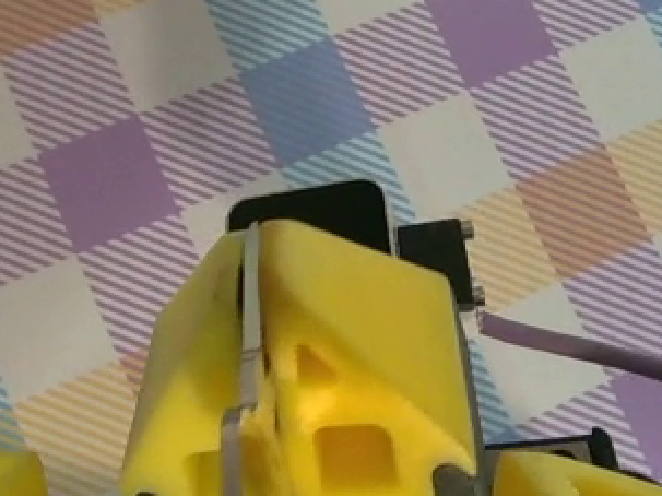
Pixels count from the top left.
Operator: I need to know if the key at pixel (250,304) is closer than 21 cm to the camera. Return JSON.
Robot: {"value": true}
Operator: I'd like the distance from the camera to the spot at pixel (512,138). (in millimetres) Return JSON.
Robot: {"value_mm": 733}
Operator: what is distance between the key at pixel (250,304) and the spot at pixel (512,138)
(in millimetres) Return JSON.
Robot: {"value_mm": 651}
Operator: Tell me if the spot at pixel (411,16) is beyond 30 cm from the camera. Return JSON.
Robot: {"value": true}
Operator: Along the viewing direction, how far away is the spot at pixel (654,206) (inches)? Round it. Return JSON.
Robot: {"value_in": 29}
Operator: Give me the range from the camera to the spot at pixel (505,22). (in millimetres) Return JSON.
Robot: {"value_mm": 744}
